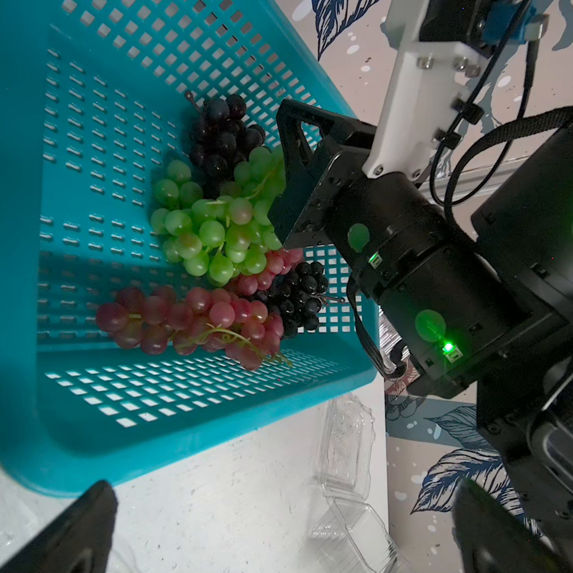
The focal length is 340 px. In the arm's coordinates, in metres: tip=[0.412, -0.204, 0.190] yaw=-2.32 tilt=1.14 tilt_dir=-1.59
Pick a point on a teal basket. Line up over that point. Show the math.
Teal basket: pixel (92, 411)
Where the gripper would land: (133, 460)
Error right in the picture ≈ 0.000 m
Error up in the picture ≈ 0.015 m
Picture right, in the arm's axes = (cos(yaw), sin(yaw)) = (cos(-2.32), sin(-2.32)) = (-0.681, -0.732)
Picture up, in the arm's axes = (-sin(yaw), cos(yaw)) = (0.732, -0.681)
Move = error right × picture right + error up × picture up = 0.000 × (-0.681, -0.732) + 0.015 × (0.732, -0.681) = (0.011, -0.010) m
New position = tip + move = (0.412, -0.204) + (0.011, -0.010) = (0.423, -0.214) m
Length of the move = √(0.011² + (-0.010)²) = 0.015 m
Lined up before moving (within 0.02 m)? 0.015 < 0.02, so yes
